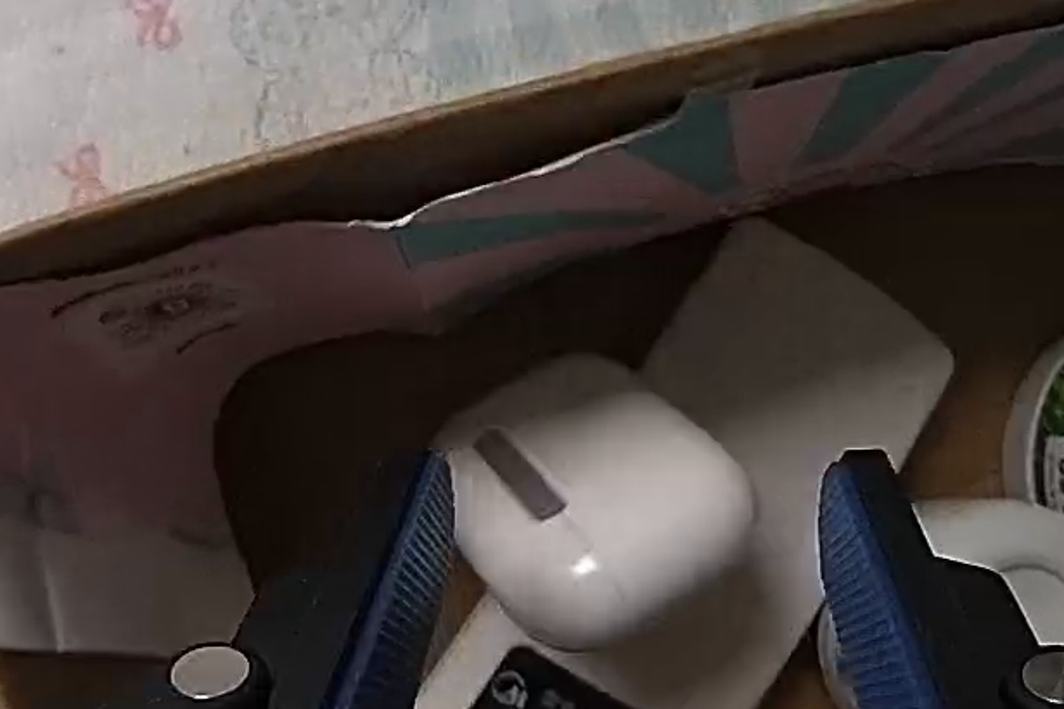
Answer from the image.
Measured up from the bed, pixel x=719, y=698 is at 2 centimeters.
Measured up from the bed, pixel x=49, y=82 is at 0 centimeters.
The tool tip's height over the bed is 8 centimeters.
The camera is 22 centimeters above the bed.
